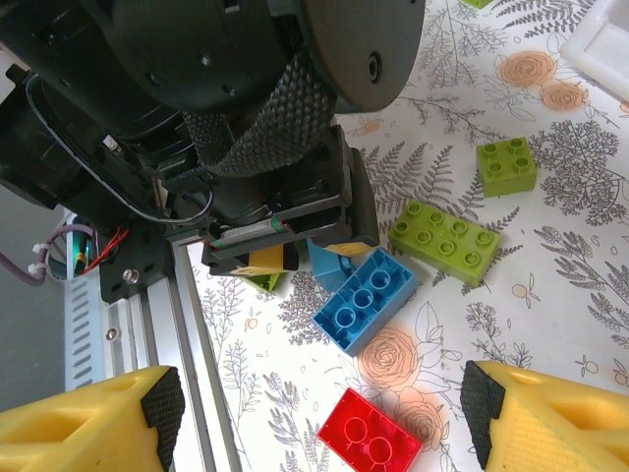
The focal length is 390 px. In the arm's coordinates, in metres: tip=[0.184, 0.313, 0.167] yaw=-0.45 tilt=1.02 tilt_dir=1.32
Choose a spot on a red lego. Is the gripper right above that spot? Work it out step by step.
Red lego: pixel (378, 438)
Spot straight below the gripper: (402, 427)
Error right in the image ≈ -0.012 m
Error up in the image ≈ -0.005 m
Image right, in the arm's axes = (cos(yaw), sin(yaw)) = (cos(-0.45), sin(-0.45)) = (0.900, -0.435)
Image up, in the arm's axes = (-sin(yaw), cos(yaw)) = (0.435, 0.900)
Move = error right × image right + error up × image up = -0.012 × (0.900, -0.435) + (-0.005) × (0.435, 0.900) = (-0.013, 0.001) m
New position = tip + move = (0.184, 0.313) + (-0.013, 0.001) = (0.171, 0.314) m
Distance to move = √((-0.013)² + 0.001²) = 0.013 m
Lined up (within 0.02 m)? 0.013 < 0.02, so yes
